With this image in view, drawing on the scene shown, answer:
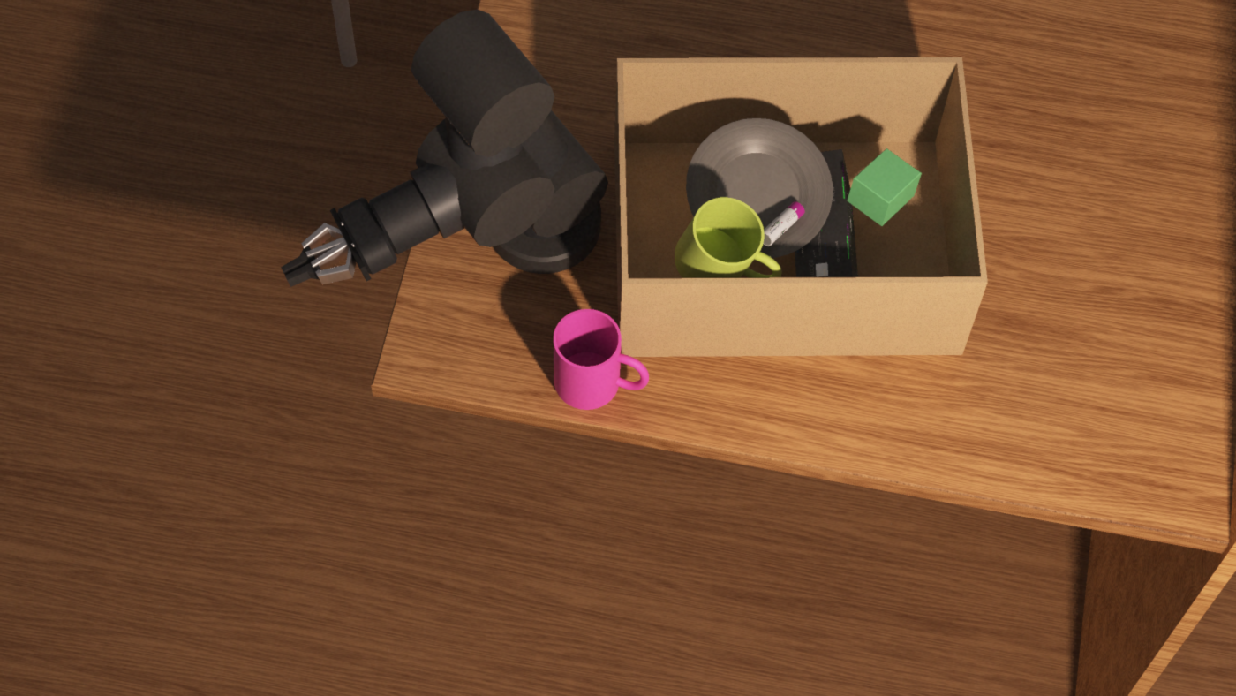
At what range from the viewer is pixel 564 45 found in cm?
269.3

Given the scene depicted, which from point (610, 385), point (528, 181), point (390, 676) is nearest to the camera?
point (528, 181)

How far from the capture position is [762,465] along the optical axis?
8.038 ft

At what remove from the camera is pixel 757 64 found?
248.2 centimetres

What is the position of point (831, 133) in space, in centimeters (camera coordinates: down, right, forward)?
(-26.1, 25.9, 261.3)

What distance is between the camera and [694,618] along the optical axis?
3271 millimetres

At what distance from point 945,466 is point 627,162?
0.540 metres

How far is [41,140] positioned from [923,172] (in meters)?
1.712

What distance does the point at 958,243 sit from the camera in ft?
8.150

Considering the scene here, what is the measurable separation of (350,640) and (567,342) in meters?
0.979

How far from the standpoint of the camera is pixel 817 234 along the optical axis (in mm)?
2455

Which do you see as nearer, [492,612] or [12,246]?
[492,612]

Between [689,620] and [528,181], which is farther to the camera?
[689,620]

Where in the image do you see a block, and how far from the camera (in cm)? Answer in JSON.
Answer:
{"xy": [884, 186], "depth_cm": 244.1}

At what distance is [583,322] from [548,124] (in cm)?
23.3

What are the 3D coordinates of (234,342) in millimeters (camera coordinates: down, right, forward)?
(-9, -622, 3479)

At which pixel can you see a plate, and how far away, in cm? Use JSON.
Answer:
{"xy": [764, 177], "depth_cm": 247.7}

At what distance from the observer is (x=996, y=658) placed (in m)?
3.251

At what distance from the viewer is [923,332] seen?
96.37 inches
